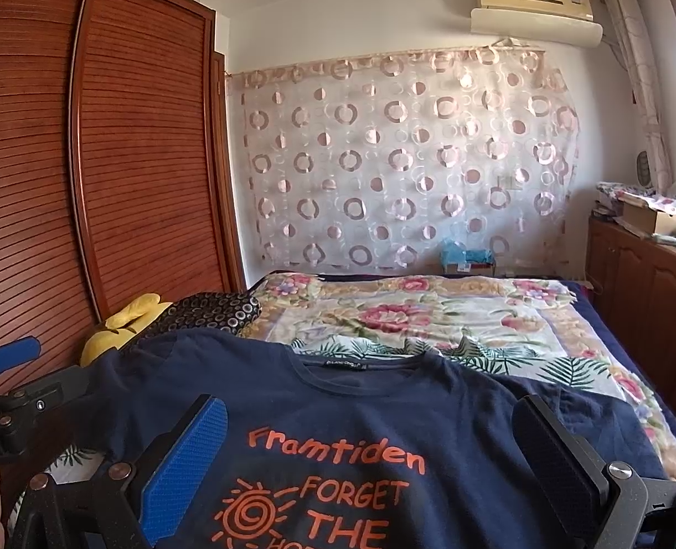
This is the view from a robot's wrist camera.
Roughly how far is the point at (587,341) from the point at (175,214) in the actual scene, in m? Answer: 1.492 m.
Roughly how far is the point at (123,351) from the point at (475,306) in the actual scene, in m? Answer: 1.152 m.
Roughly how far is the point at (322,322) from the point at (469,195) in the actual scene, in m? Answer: 1.319 m.
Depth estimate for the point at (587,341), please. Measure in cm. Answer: 85.1 cm.
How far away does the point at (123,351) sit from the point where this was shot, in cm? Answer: 45.0 cm.
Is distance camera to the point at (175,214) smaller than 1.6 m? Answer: Yes.
